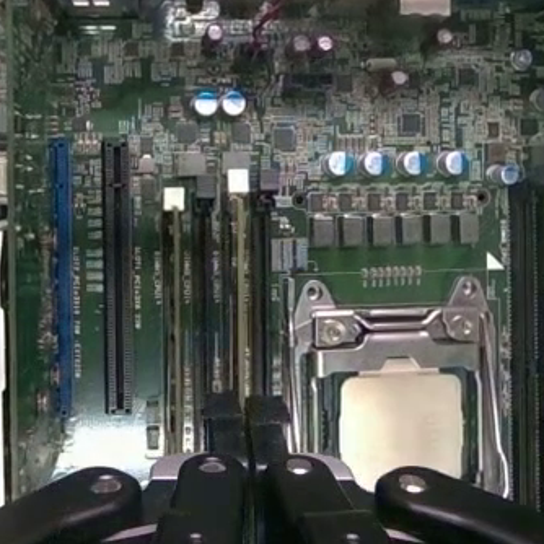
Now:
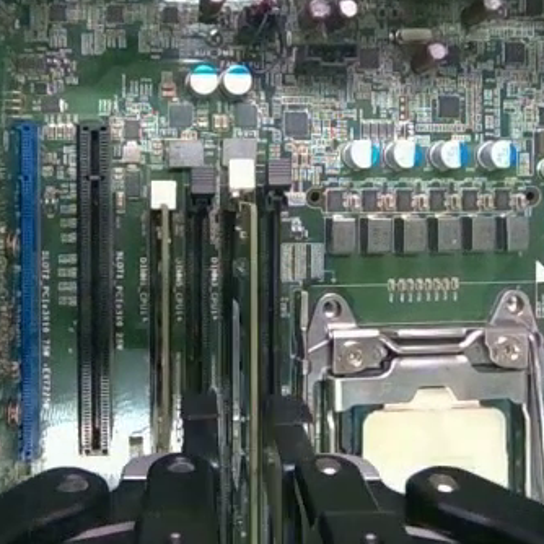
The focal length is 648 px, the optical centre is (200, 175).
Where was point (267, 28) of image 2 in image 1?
[258, 60]
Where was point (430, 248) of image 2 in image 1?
[396, 241]
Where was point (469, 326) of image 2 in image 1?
[430, 307]
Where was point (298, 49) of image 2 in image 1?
[284, 77]
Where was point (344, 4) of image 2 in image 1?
[321, 40]
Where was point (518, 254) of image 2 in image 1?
[471, 246]
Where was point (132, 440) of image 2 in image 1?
[149, 403]
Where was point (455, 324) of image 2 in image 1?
[418, 305]
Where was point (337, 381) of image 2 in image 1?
[320, 353]
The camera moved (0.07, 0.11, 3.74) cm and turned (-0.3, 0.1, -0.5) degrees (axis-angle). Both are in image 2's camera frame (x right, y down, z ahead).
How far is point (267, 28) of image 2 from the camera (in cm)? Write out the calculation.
In image 1: (258, 60)
Lens distortion: small
Corrected for the turn = (258, 60) rotated by (0.3, -0.1, 0.5) degrees = (258, 57)
Disparity in y = 57 - 28 = 29 px
Pixels from centre = 57 - 175 = -118 px
Depth = (focal length * move down - pixels from centre * move ahead) / disparity = (648 * 0.11 - (-118) * 3.74) / 29 = (71.28 - (-441.32)) / 29 = 512.6 / 29 = 17.7 cm
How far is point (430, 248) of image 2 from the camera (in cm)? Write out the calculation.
In image 1: (396, 241)
Lens distortion: small
Corrected for the turn = (396, 241) rotated by (0.3, -0.1, 0.5) degrees = (394, 239)
Disparity in x = 394 - 430 = -36 px
Pixels from centre = 394 - 200 = 194 px
Depth = (focal length * move right - pixels from centre * move ahead) / disparity = (648 * 0.07 - 194 * 3.74) / (-36) = (45.36 - 725.56) / (-36) = -680.2 / (-36) = 18.9 cm
